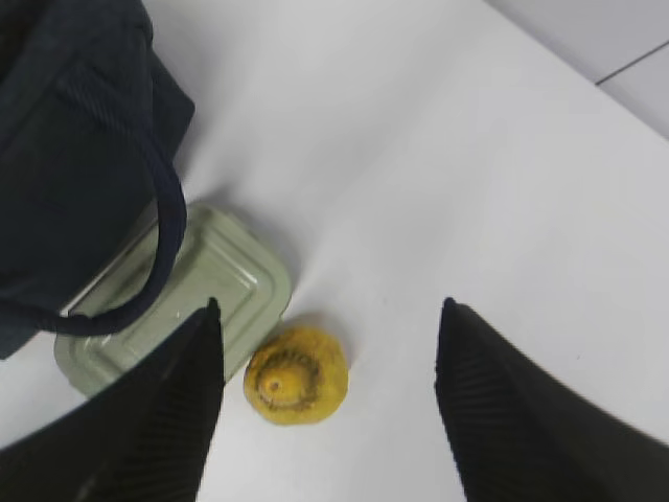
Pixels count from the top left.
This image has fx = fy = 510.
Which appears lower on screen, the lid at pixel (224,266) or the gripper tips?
The gripper tips.

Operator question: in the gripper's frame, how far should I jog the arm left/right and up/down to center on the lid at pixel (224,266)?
69 millimetres left, 90 millimetres down.

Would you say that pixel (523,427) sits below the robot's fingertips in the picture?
Yes.

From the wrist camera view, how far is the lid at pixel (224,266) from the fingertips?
234 millimetres.

